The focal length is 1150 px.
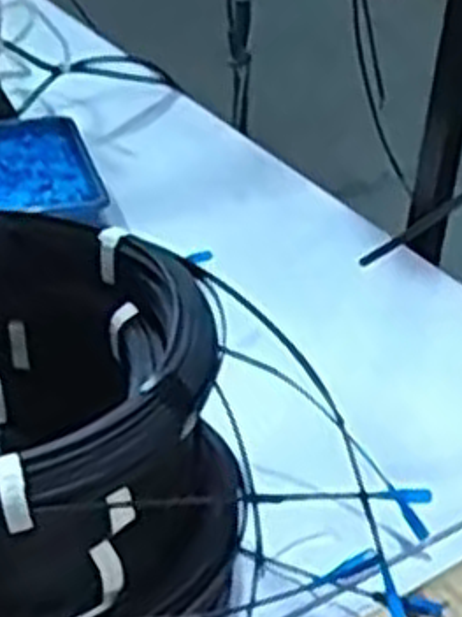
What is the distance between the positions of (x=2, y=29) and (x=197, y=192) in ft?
1.107

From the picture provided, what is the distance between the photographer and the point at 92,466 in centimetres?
64.4

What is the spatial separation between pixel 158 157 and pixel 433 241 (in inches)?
14.17

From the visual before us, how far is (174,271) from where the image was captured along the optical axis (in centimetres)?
76.4

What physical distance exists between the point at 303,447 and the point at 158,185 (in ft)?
1.632

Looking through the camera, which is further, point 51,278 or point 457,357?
point 457,357

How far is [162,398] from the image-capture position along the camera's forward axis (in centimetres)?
68.4

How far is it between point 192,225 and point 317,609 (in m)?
0.582

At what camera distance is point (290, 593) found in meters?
0.833

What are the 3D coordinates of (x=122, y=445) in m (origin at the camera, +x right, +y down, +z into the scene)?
(-0.061, 0.077, 0.655)

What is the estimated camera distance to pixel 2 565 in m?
0.664

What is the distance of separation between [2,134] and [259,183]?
353 mm

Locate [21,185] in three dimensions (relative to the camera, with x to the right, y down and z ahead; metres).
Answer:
(-0.245, -0.145, 1.357)

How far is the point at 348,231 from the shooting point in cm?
124.6

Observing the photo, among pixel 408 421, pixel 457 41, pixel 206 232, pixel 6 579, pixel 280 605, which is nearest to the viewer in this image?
pixel 6 579

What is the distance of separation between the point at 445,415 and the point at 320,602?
23.9 centimetres

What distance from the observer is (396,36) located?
5.252 feet

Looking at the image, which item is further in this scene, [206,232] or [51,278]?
[206,232]

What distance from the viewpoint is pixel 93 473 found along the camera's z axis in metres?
0.645

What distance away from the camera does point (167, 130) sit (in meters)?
1.503

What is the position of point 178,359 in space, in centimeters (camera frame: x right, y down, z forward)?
(-3.2, 3.1, 70.2)

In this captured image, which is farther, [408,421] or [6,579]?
[408,421]

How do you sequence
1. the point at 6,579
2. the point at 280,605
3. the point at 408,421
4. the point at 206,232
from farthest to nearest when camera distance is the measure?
the point at 206,232
the point at 408,421
the point at 280,605
the point at 6,579
